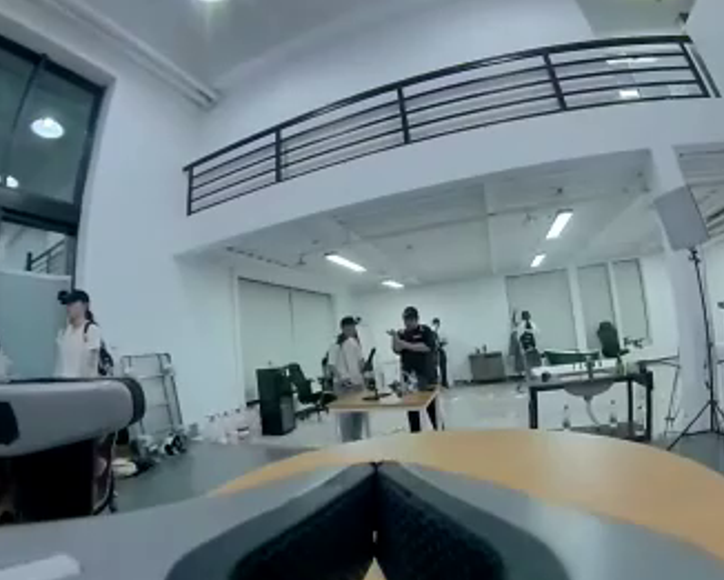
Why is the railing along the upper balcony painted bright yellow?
The railing along the upper balcony is actually black, not yellow.
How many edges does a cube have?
A cube has twelve edges.
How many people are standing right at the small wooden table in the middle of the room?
Two people are standing right at that table.
am i right that pixel (189, 438) is further from camera than pixel (387, 181)
(yes/no)
yes
Is the gap between the camera and pixel (540, 192) smaller than 4 ft? (yes/no)
no
I need to know: is pixel (580, 125) nearer the camera than pixel (289, 196) is? (yes/no)
yes
Is it the case that pixel (420, 405) is closer to the camera than the table near (631, 498)? (yes/no)
no
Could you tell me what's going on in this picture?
It's a wide view of a bright, white-walled workspace with an upper level, where several people stand among tables, chairs and equipment, with part of a gripper showing at the bottom.
